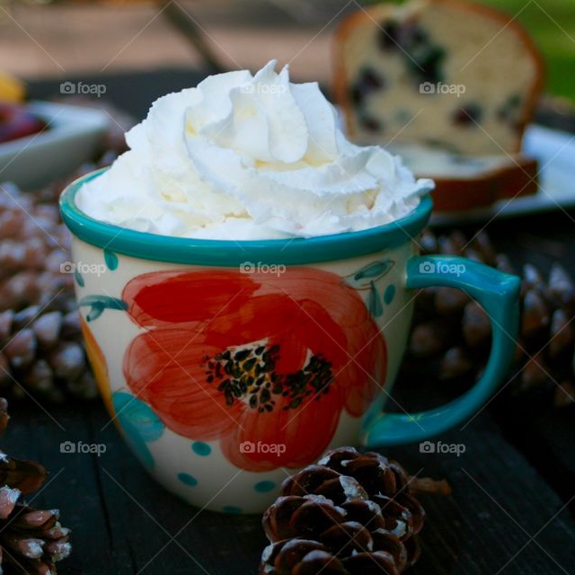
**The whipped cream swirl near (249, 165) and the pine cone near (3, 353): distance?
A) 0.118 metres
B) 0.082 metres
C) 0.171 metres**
A) 0.118 metres

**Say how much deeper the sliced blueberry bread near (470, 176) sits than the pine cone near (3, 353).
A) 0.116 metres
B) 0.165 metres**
B) 0.165 metres

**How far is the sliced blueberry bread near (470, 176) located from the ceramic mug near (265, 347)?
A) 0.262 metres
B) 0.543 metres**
A) 0.262 metres

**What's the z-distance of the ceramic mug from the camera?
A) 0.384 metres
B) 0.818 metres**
A) 0.384 metres

